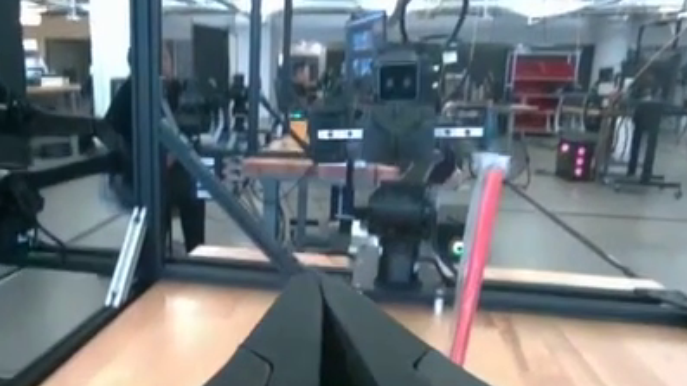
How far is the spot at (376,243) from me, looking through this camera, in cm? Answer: 78.4 cm
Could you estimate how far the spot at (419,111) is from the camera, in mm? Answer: 611 mm
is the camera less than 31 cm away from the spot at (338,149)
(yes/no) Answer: No
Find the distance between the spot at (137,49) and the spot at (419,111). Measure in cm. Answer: 37.1 cm
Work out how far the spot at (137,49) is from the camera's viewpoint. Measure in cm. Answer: 70.1 cm
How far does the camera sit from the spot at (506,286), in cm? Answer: 81.7 cm
